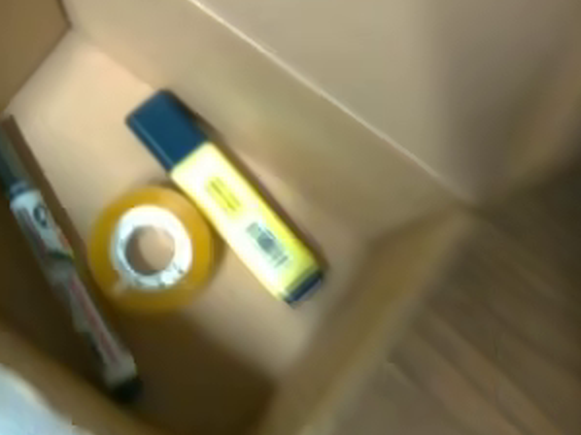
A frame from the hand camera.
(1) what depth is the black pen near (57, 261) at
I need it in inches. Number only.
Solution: 11.1
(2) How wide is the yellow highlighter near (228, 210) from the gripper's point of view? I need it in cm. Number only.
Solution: 2.7
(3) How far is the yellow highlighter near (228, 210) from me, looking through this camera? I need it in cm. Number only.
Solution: 28.7
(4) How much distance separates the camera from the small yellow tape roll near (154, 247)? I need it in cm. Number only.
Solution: 29.7
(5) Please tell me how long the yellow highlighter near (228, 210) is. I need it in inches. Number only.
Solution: 4.5
